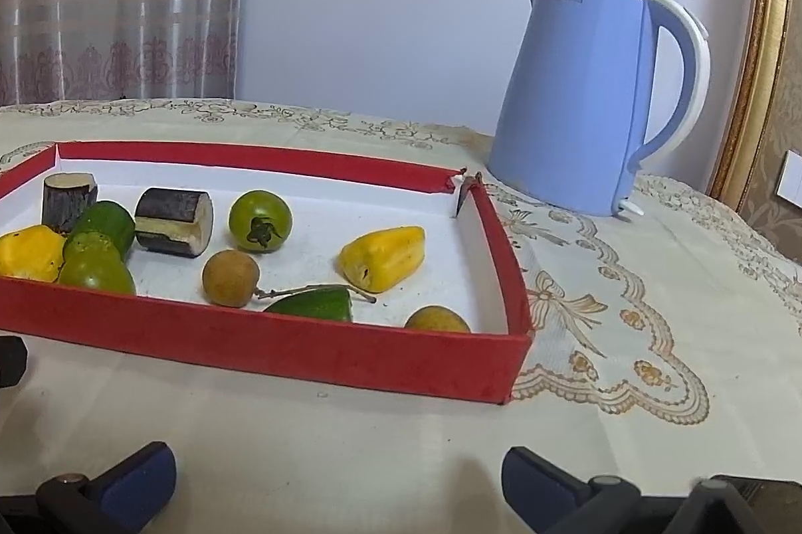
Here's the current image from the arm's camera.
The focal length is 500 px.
At a constant speed, which of the blue kettle or the green tomato at (259, 218) would the camera reach later if heading straight for it? Format: JSON

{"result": "the blue kettle"}

In the camera view, does sliding the green tomato at (259, 218) toward the blue kettle mean moving it left or right? Format: JSON

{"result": "right"}

For a person standing opposite the camera and facing it, which side of the yellow fruit at (30, 254) is the blue kettle on from their point of view, right or left? Format: JSON

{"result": "left"}

After mirroring the image top-to-bottom, is the green tomato at (259, 218) on the left or right side? Format: JSON

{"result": "left"}

If the arm drove the camera straight at either of the yellow fruit at (30, 254) or the blue kettle at the same speed, which would leave less time to stop before impact? Format: JSON

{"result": "the yellow fruit"}

If you kept only the pixel columns with index below width / 2, would the yellow fruit at (30, 254) still be visible? Format: JSON

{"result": "yes"}

